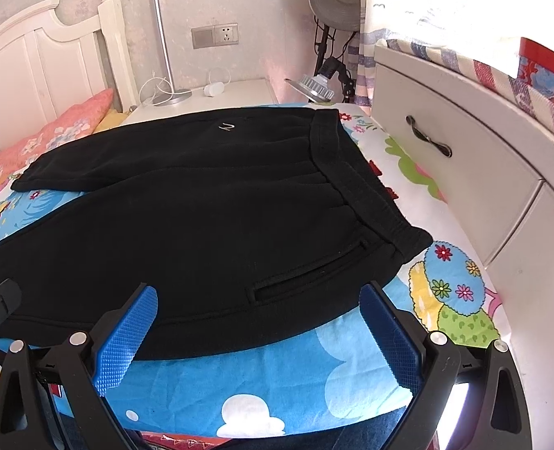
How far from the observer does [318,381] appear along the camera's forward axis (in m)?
0.175

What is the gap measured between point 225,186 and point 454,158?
1.056 feet

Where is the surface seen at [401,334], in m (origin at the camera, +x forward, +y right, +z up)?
(0.073, 0.043, -0.038)

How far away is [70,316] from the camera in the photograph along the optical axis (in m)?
0.191

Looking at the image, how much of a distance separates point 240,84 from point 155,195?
2.353ft

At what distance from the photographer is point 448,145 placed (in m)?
0.292

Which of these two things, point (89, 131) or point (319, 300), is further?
point (89, 131)

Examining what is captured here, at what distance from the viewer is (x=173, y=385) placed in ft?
0.554

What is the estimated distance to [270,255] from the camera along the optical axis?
248 millimetres

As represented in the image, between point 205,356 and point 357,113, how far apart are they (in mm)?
559

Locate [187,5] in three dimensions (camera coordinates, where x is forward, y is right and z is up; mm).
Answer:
(616, -309, 802)

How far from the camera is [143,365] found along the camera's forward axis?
0.583 feet

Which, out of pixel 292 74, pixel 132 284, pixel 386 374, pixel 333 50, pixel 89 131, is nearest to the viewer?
pixel 386 374

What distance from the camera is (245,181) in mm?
319

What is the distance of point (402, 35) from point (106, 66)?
101.3cm

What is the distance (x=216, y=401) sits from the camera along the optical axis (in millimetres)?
163

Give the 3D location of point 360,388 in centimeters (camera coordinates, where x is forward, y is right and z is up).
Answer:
(16.9, 7.1, -13.4)

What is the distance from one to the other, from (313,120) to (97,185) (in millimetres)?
398

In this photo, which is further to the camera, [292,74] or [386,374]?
[292,74]

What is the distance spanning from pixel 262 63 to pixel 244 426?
3.436ft

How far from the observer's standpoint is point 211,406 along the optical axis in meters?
0.160

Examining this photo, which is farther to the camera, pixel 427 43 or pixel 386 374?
pixel 427 43

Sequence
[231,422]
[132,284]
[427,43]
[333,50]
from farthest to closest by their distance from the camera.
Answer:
1. [333,50]
2. [427,43]
3. [132,284]
4. [231,422]
